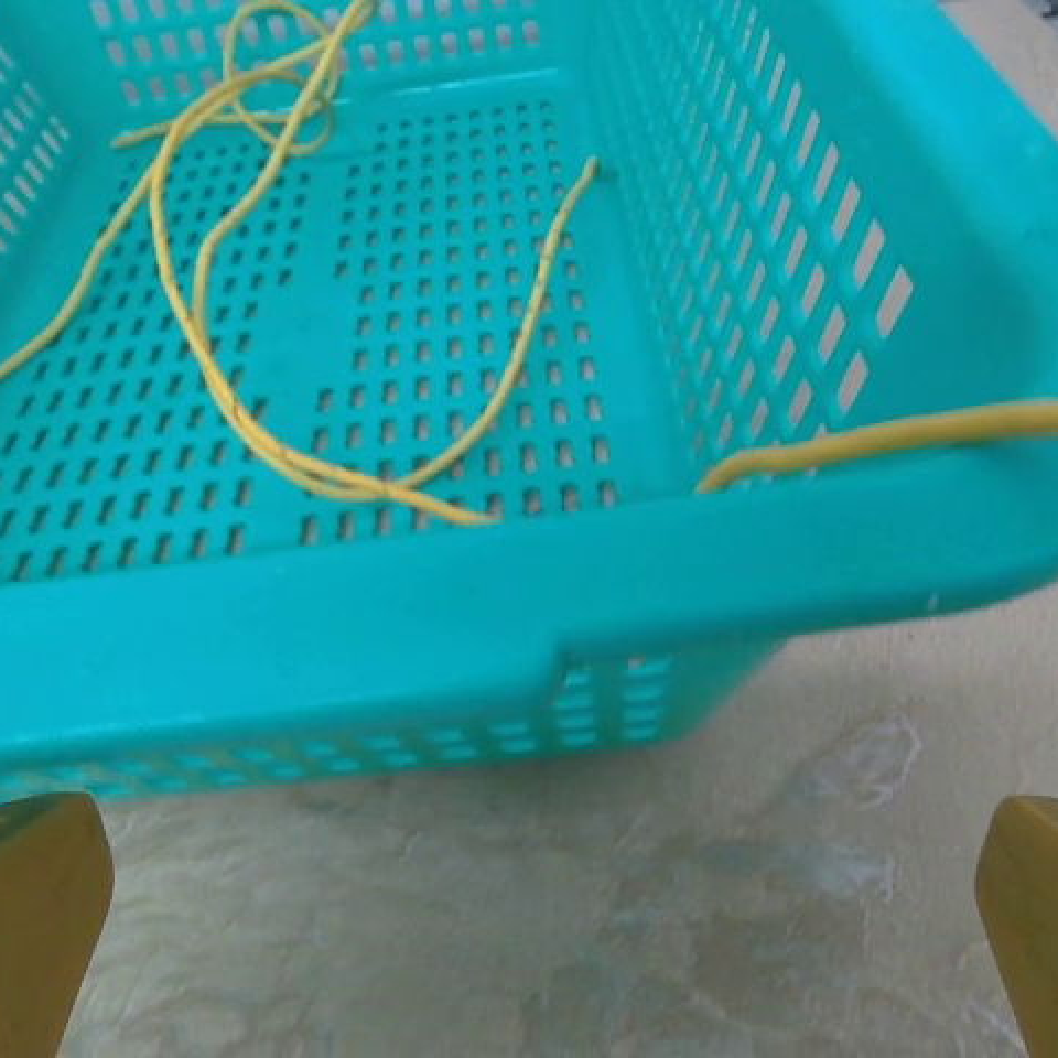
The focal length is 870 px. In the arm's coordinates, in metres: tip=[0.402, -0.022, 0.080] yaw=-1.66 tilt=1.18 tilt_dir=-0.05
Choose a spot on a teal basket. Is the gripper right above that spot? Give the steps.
Teal basket: pixel (832, 232)
Going straight down, the gripper lands at: (541, 836)
Offset right in the image: about 0.045 m
Offset up in the image: about 0.082 m
Image right, in the arm's axes = (cos(yaw), sin(yaw)) = (cos(-1.66), sin(-1.66)) = (-0.089, -0.996)
Image up, in the arm's axes = (-sin(yaw), cos(yaw)) = (0.996, -0.089)
Move = offset right * image right + offset up * image up = 0.045 * (-0.089, -0.996) + 0.082 * (0.996, -0.089) = (0.078, -0.052) m
New position = tip + move = (0.402, -0.022) + (0.078, -0.052) = (0.480, -0.074) m
Length of the move = sqrt(0.078^2 + (-0.052)^2) = 0.094 m
Lined up (within 0.02 m)? 0.094 >= 0.02, so no
